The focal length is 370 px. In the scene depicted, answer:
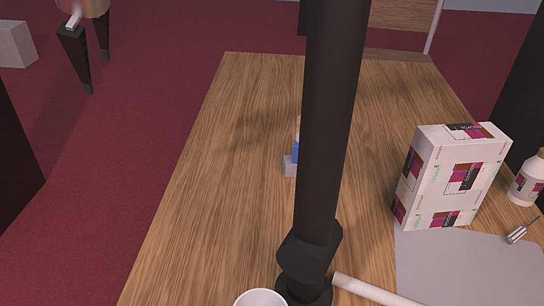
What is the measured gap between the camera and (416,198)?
70.5cm

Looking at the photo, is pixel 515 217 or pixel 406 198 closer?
pixel 406 198

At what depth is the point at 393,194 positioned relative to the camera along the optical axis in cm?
85.1

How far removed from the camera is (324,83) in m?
0.363

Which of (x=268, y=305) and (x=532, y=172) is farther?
(x=532, y=172)

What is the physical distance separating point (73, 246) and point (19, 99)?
146.9 centimetres

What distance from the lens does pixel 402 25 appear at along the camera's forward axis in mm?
2039

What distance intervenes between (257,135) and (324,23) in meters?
0.703

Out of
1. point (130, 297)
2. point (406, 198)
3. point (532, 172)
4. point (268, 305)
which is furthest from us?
point (532, 172)

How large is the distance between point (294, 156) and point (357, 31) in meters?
0.538

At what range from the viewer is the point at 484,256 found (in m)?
0.717

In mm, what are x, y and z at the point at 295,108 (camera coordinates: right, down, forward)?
(75, -137, 1151)

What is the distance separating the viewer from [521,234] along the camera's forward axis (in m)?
0.749

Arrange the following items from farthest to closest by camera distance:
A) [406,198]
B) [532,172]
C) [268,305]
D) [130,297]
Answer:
[532,172] → [406,198] → [130,297] → [268,305]

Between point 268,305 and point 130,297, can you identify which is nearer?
point 268,305

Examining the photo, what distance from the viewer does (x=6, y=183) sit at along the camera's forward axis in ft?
5.076

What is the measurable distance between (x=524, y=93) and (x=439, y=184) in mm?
1001

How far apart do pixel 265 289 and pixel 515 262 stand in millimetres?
511

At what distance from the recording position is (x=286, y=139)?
1.015 metres

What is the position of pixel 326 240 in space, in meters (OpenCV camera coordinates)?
(0.075, 0.119, 0.504)

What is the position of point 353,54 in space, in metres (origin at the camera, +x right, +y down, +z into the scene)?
(0.077, -0.093, 0.347)

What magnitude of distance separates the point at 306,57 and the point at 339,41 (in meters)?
0.042

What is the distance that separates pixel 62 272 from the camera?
1.409 meters
